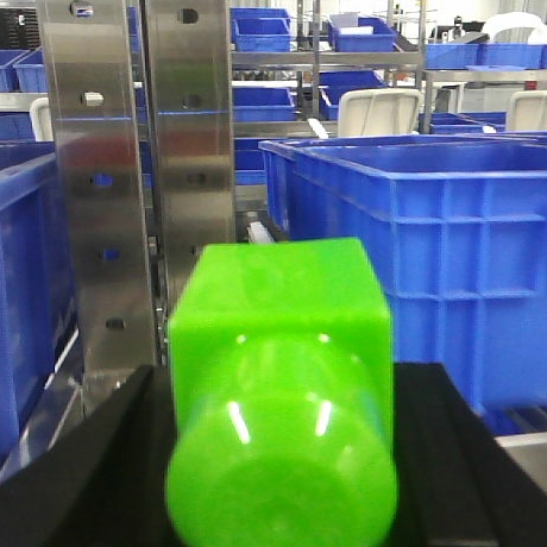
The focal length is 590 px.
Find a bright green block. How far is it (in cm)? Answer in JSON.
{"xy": [282, 368], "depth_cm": 8.4}
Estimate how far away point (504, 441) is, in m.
0.372
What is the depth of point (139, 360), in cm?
41.4
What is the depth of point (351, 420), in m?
0.079
